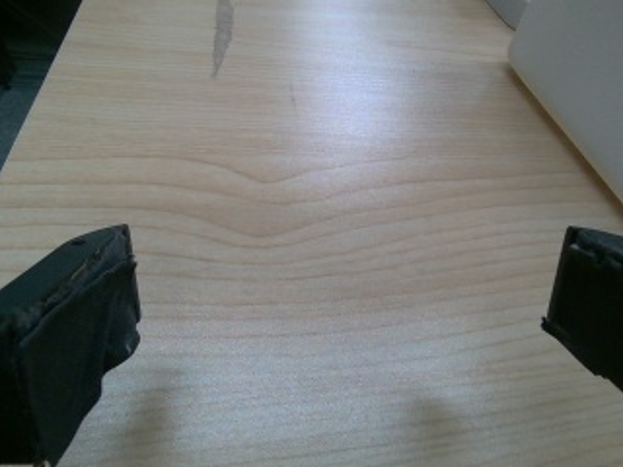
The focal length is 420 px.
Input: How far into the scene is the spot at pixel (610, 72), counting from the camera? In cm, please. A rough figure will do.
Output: 17 cm
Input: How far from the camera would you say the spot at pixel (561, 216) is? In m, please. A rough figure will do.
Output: 0.16 m
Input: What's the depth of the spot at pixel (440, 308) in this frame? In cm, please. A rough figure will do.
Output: 13 cm
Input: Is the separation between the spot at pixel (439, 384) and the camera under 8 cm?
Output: Nope
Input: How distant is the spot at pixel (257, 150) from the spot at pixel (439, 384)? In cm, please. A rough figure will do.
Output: 10 cm
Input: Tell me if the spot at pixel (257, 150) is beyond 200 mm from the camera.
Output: Nope
